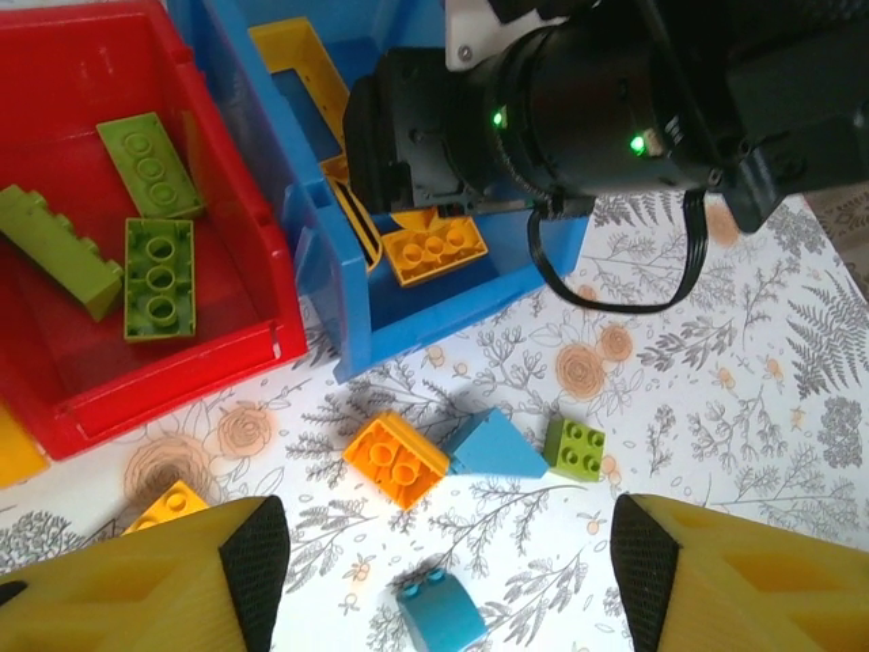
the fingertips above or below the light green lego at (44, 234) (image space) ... Below.
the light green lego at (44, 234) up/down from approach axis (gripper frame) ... Up by 0.2 inches.
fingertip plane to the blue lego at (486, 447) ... 6.6 inches.
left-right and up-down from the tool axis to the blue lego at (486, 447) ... Right by 0.9 inches; down by 4.6 inches.
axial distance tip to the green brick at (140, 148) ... 9.2 inches.
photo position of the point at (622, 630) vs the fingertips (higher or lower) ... Lower.
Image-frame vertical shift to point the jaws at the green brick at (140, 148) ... Up.
